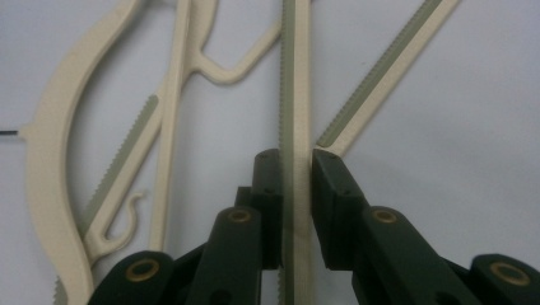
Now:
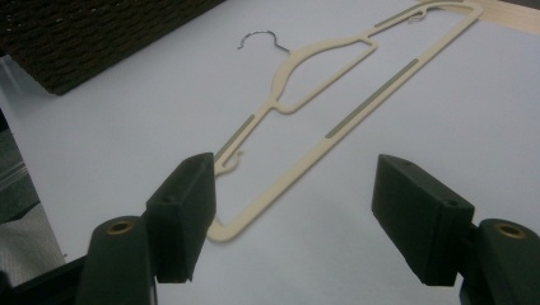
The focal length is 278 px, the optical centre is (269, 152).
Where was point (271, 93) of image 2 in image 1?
[190, 35]
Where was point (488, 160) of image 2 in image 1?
out of view
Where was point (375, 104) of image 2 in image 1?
[416, 48]
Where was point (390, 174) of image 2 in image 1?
on the gripper
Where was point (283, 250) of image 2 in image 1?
out of view
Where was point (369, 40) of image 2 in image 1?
out of view
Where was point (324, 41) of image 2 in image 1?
out of view
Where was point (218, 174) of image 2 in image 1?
[101, 256]
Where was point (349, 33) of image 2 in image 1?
out of view
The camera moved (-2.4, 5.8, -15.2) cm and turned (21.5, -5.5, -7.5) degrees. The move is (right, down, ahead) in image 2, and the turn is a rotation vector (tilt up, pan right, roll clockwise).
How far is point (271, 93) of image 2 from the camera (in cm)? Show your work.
Match in image 1: (190, 35)
Lens distortion: small
With the camera's turn undone = (190, 35) rotated by (-21.5, 5.5, 7.5) degrees = (231, 140)
Shift in y = 140 - 93 = 47 px
Pixels from centre = 140 - 152 = -12 px
Depth = (focal length · move down - pixels from centre · move ahead) / shift = (278 · 5.8 - (-12) · (-15.2)) / 47 = (1612.4 - 182.4) / 47 = 1430 / 47 = 30.4 cm
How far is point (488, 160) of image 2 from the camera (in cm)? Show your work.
Match in image 1: out of view, so can't triangulate
Depth ≈ 22.9 cm
